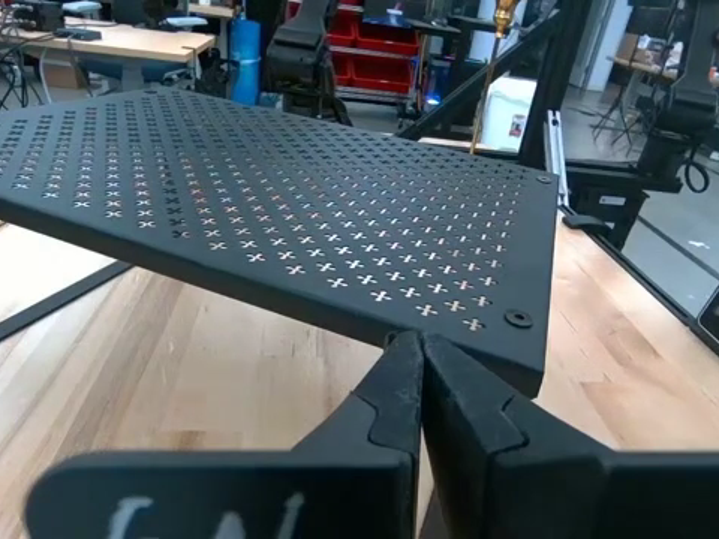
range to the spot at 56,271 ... 37.8 centimeters.
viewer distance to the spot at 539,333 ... 14.6 centimeters.
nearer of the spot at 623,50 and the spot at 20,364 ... The spot at 20,364.
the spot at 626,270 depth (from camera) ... 52.2 centimeters.
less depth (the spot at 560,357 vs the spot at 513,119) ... The spot at 560,357.
